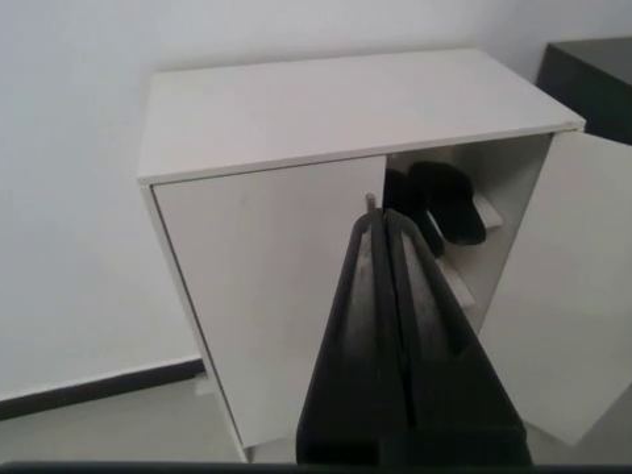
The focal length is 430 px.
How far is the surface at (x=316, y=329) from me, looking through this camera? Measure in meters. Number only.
0.603
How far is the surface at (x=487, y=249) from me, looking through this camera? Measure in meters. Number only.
0.703
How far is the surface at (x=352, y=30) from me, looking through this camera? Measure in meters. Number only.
0.602
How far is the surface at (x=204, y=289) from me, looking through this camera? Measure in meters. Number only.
0.492
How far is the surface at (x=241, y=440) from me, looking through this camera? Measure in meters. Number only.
0.770
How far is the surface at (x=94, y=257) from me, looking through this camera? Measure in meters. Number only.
0.758
